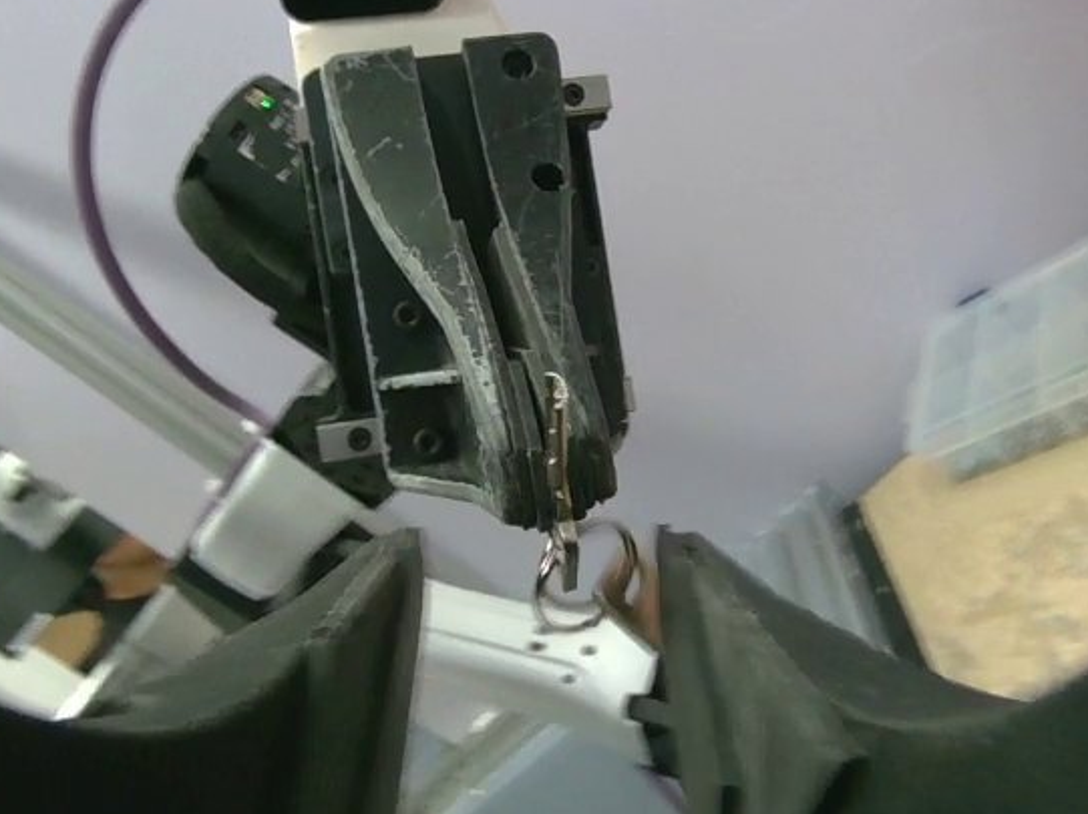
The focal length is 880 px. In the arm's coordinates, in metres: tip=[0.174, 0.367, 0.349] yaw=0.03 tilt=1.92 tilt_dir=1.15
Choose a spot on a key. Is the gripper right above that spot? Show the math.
Key: pixel (556, 425)
Where the gripper would land: (541, 519)
Offset right in the picture ≈ 0.016 m
Offset up in the picture ≈ -0.004 m
Picture right, in the arm's axes = (cos(yaw), sin(yaw)) = (cos(0.03), sin(0.03)) = (1.000, 0.030)
Picture up, in the arm's axes = (-sin(yaw), cos(yaw)) = (-0.030, 1.000)
Move = offset right × picture right + offset up × picture up = 0.016 × (1.000, 0.030) + (-0.004) × (-0.030, 1.000) = (0.016, -0.004) m
New position = tip + move = (0.174, 0.367) + (0.016, -0.004) = (0.190, 0.363) m
Length of the move = √(0.016² + (-0.004)²) = 0.016 m
Lined up (within 0.02 m)? 0.016 < 0.02, so yes
